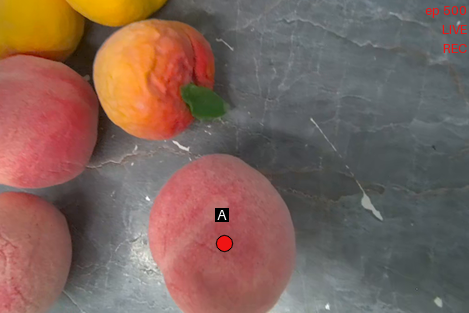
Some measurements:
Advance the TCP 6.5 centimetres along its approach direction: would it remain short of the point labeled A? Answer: no
